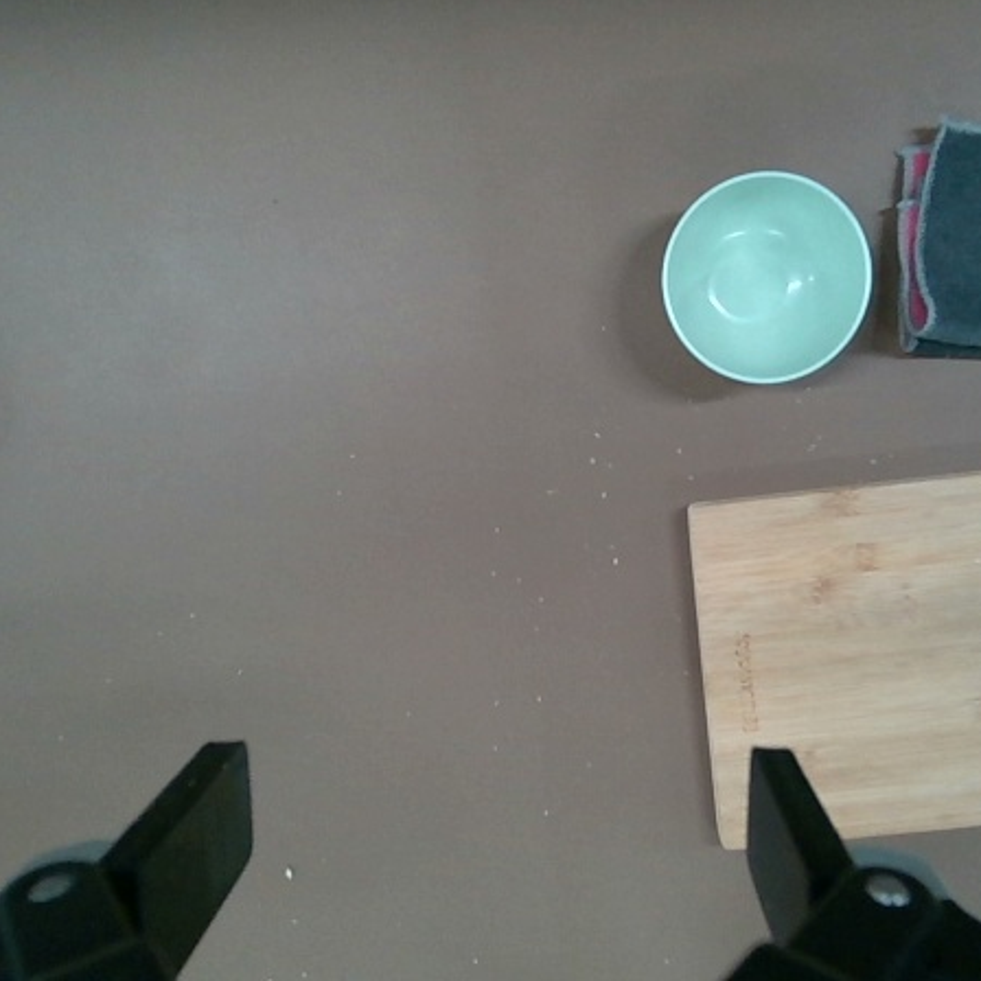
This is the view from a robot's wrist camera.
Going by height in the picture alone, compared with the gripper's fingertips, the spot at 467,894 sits lower.
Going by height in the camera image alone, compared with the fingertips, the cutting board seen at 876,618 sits higher.
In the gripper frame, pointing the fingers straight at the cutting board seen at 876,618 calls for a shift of 21.7 cm right and 8.8 cm down.
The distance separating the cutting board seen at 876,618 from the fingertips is 44.2 cm.
